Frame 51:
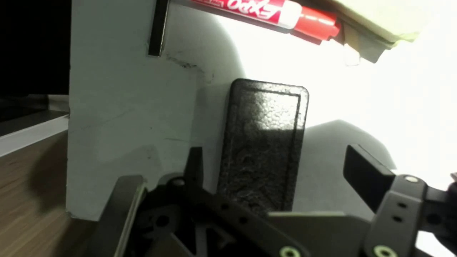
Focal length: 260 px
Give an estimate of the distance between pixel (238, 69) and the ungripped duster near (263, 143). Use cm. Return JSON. {"result_cm": 5.7}
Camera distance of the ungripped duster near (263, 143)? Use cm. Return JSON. {"result_cm": 19.0}
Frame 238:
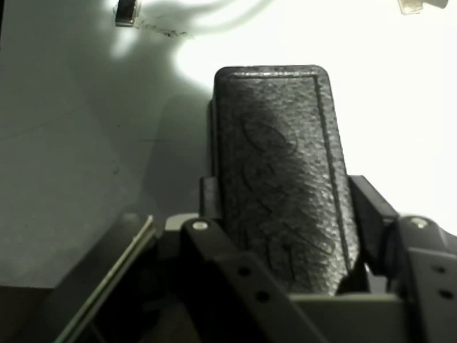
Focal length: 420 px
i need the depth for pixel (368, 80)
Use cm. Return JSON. {"result_cm": 20.5}
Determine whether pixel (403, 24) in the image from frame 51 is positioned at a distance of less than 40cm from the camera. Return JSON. {"result": true}
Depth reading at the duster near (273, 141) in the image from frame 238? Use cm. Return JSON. {"result_cm": 16.2}
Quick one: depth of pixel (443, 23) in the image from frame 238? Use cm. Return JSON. {"result_cm": 20.4}
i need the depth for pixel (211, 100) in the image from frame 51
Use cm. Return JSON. {"result_cm": 19.7}
